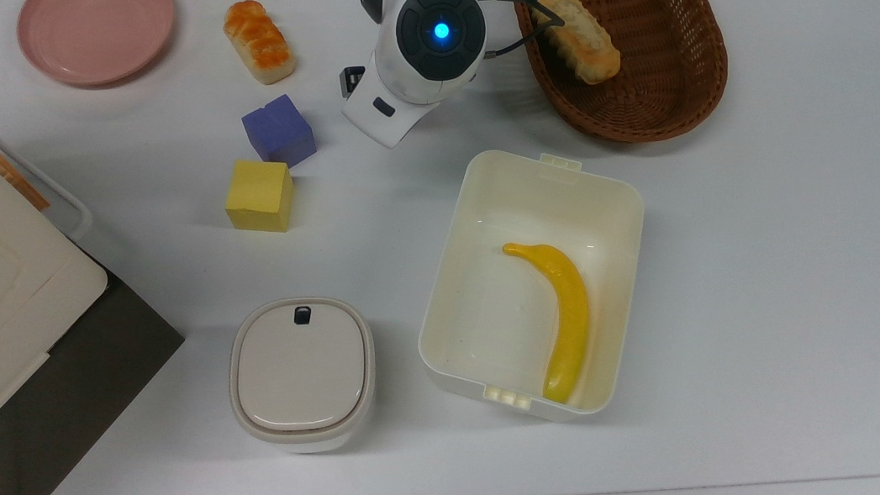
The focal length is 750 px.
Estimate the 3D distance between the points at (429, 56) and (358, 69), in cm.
26.2
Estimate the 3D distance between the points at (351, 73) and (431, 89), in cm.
22.2
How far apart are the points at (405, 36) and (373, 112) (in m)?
0.15
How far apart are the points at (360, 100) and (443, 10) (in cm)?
17.1
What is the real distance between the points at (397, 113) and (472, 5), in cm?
16.7
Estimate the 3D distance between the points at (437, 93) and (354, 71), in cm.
20.7
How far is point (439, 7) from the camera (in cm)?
56.0
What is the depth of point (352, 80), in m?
0.80
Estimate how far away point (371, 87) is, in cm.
70.0
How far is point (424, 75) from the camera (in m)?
0.58
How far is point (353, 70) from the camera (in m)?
0.80
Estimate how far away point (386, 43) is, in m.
0.58
